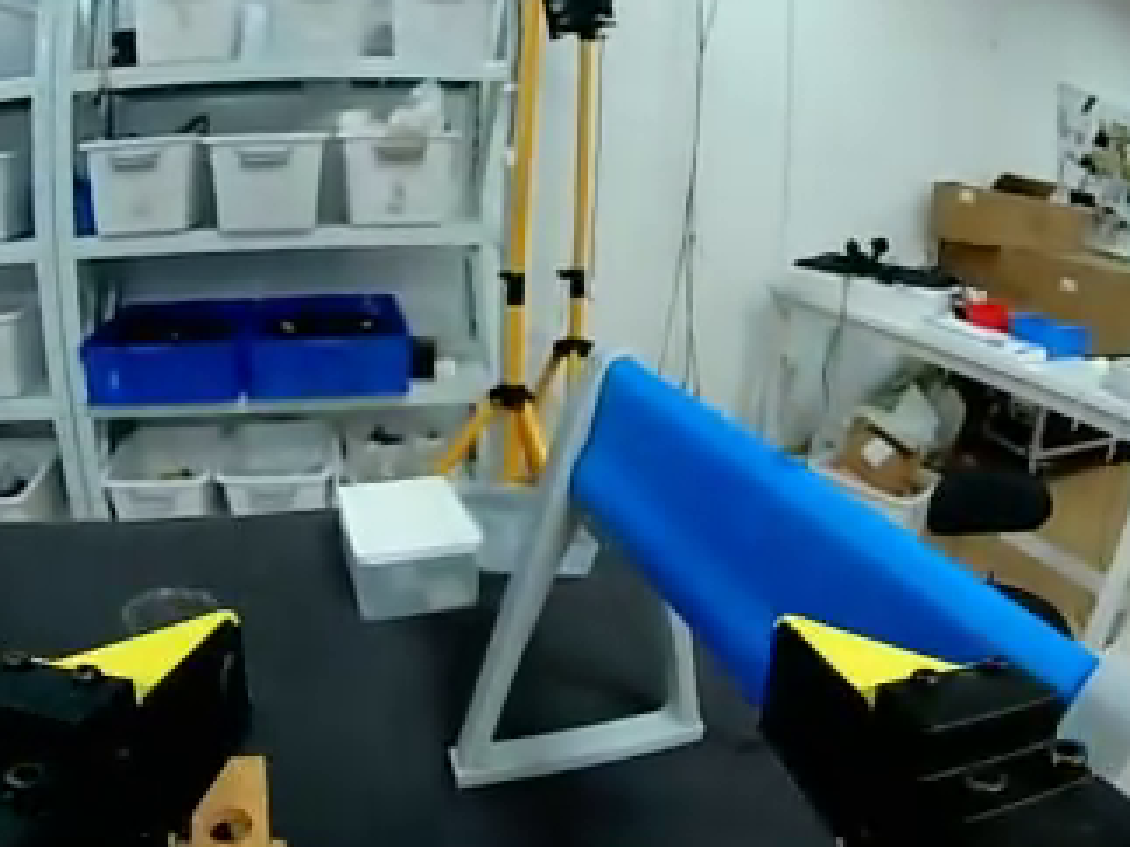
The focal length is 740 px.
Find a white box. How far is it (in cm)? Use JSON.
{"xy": [421, 537], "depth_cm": 58.2}
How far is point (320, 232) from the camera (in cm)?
171.2
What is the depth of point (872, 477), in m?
2.072
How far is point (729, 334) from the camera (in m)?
2.774
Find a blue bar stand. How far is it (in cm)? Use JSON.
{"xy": [813, 544], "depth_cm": 19.6}
